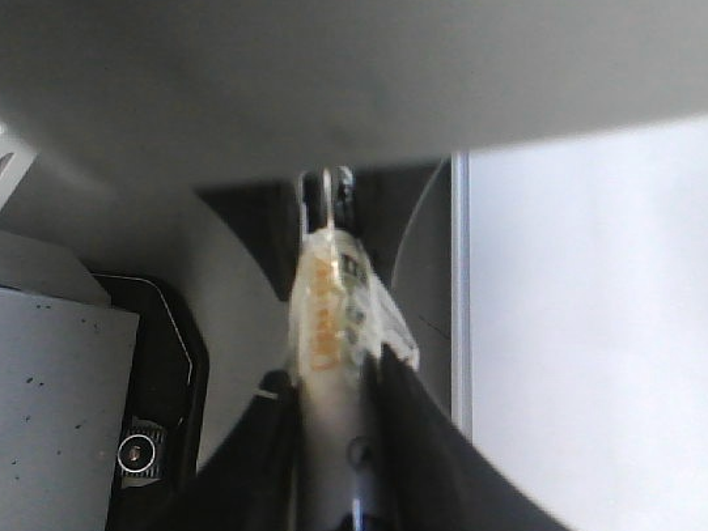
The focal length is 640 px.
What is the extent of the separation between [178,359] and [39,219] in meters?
0.383

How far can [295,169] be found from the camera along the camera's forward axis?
0.389 ft

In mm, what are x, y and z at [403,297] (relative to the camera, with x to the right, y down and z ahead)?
(90, 58, 1169)

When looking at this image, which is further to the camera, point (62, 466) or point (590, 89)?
point (62, 466)

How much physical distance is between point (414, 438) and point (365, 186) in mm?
66

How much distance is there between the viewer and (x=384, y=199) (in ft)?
0.456

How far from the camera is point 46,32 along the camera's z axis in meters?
0.088

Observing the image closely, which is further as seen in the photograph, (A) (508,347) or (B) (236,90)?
(A) (508,347)

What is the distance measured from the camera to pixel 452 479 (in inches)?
3.08

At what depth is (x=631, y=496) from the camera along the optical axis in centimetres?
35.3

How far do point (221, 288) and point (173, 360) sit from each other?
0.191 meters

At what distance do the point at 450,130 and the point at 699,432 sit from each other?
29.4 centimetres

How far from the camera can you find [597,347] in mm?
385

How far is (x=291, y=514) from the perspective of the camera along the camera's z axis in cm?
9.1

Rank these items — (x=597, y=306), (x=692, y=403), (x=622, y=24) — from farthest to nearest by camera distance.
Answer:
(x=597, y=306)
(x=692, y=403)
(x=622, y=24)

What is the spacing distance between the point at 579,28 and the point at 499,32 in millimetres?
10

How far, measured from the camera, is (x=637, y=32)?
83 mm

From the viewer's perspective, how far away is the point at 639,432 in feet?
1.168

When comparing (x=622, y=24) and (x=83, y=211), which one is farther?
(x=83, y=211)

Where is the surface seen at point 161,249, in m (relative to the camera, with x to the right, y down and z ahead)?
(-0.338, -0.029, 1.122)

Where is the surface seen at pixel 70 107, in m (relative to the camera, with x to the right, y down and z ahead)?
(-0.045, -0.025, 0.100)

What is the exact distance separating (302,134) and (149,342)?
89.3 centimetres

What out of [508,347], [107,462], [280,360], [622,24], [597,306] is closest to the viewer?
[622,24]
